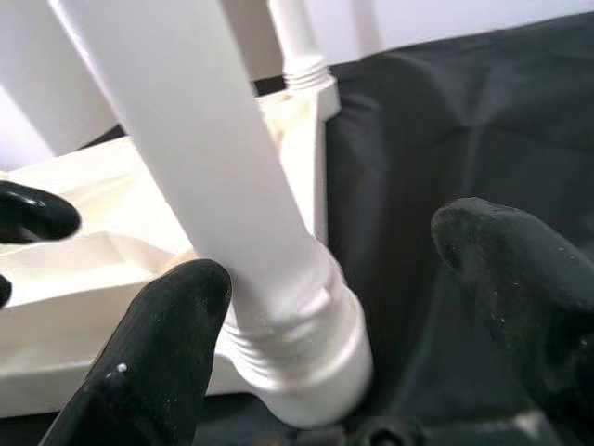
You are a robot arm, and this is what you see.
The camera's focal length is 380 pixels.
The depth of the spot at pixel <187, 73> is 8 cm.
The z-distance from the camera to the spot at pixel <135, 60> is 8 cm.
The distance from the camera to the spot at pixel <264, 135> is 9 cm.
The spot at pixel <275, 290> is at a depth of 11 cm.
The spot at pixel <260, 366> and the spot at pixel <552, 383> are 9 cm apart.
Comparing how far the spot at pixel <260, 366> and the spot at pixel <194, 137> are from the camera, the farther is the spot at pixel <260, 366>.
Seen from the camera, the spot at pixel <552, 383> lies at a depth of 6 cm.
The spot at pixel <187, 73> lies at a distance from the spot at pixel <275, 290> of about 6 cm.
